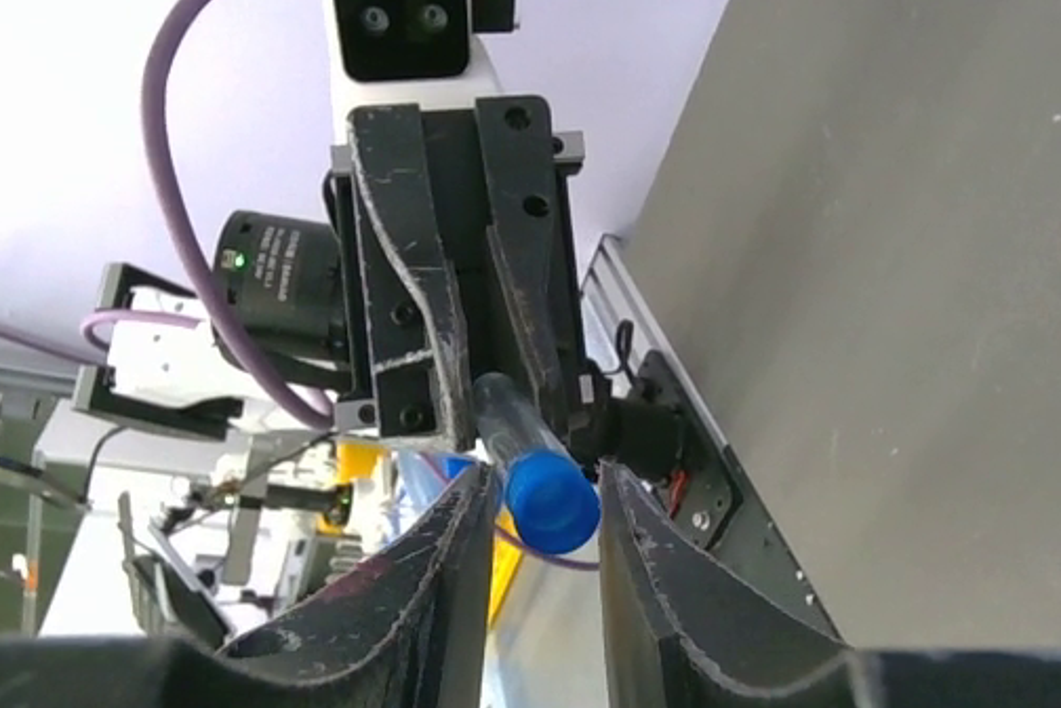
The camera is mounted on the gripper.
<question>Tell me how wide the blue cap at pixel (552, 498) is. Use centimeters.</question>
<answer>approx. 1.1 centimeters</answer>
